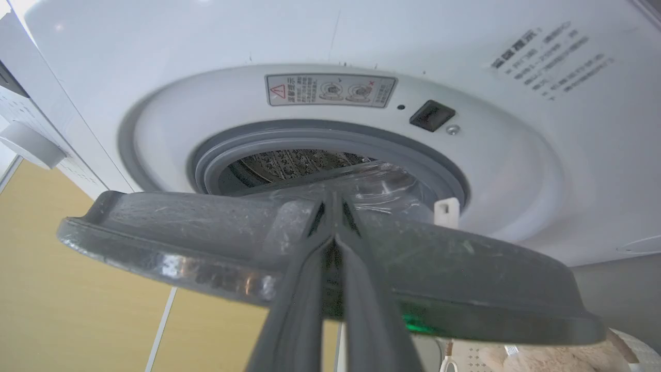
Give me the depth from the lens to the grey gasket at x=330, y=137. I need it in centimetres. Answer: 20.1 centimetres
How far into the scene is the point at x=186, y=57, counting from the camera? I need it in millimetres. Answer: 128 millimetres
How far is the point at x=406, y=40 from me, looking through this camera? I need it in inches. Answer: 4.3 inches
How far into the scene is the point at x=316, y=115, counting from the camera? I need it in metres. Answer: 0.184 metres
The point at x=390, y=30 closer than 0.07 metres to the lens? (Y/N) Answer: N
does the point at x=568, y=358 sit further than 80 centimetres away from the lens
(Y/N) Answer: N
